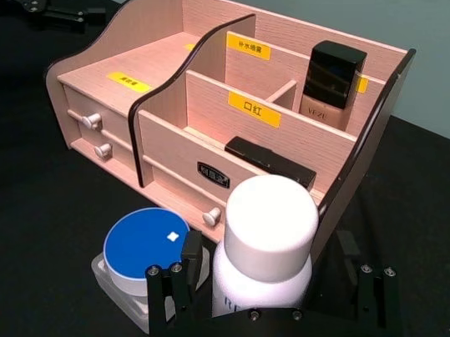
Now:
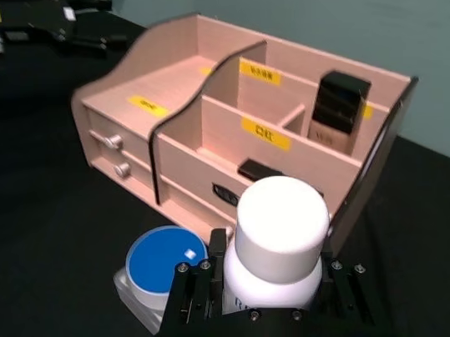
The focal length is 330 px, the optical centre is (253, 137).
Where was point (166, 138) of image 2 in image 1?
[148, 115]
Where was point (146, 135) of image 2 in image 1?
[126, 112]
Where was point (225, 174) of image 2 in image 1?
[211, 152]
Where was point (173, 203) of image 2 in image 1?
[157, 184]
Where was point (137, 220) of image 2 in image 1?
[119, 203]
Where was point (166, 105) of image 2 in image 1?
[148, 81]
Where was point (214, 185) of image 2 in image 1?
[200, 164]
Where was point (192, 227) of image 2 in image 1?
[177, 209]
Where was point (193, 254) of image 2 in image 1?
[177, 237]
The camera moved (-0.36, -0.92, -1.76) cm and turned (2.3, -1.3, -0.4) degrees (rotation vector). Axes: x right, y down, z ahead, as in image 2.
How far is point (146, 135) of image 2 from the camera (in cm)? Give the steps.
Same point in image 1: (126, 112)
Lens distortion: small
Corrected for the turn = (126, 112) rotated by (-2.3, 1.3, 0.4) degrees = (135, 125)
Disparity in x = 135 - 146 = -11 px
Pixels from centre = 135 - 253 = -118 px
Depth = (focal length × move right - pixels from centre × move ahead) / disparity = (330 × (-0.36) - (-118) × (-1.76)) / (-11) = (-118.8 - 207.68) / (-11) = -326.48 / (-11) = 29.7 cm
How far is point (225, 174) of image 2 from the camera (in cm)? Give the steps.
Same point in image 1: (211, 152)
Lens distortion: small
Corrected for the turn = (211, 152) rotated by (-2.3, 1.3, 0.4) degrees = (218, 165)
Disparity in y = 165 - 174 = -9 px, too small to triangulate
Estimated depth ≈ 25.0 cm
